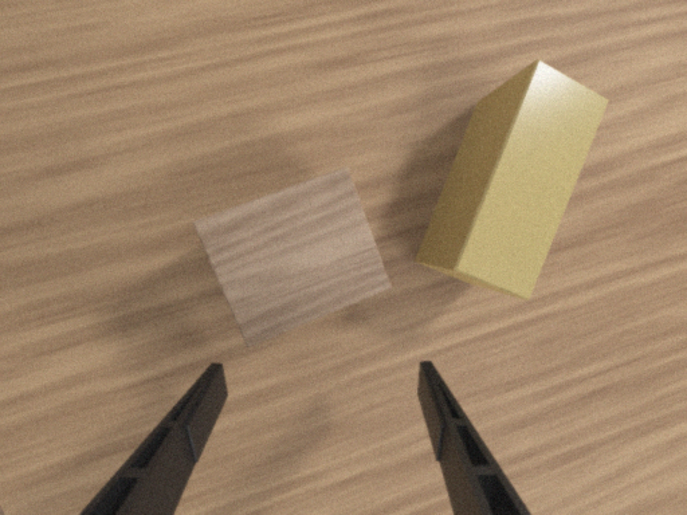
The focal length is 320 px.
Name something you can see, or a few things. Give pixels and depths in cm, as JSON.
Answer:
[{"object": "block", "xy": [293, 255], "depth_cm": 9.5}]

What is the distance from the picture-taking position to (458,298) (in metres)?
0.157

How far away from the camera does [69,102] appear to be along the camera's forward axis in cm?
12.5

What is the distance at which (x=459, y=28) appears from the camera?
0.147m

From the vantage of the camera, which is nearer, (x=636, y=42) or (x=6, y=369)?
(x=6, y=369)

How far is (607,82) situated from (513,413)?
17.8 cm

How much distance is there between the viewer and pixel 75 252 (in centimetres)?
12.9

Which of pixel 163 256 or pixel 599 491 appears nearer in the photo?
pixel 163 256

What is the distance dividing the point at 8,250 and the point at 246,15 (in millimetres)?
135

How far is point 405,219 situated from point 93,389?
15.5cm

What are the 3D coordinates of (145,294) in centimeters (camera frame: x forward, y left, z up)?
(13.4, 8.4, -1.6)

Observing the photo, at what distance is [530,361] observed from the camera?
0.166m

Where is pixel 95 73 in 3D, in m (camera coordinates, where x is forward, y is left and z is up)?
(0.125, 0.098, 0.073)

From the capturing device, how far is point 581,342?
170 millimetres

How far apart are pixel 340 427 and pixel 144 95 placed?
0.555 ft

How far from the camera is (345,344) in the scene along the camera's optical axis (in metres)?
0.150

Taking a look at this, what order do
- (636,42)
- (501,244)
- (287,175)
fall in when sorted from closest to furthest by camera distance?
(501,244)
(287,175)
(636,42)

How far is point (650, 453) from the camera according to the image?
18.3 centimetres
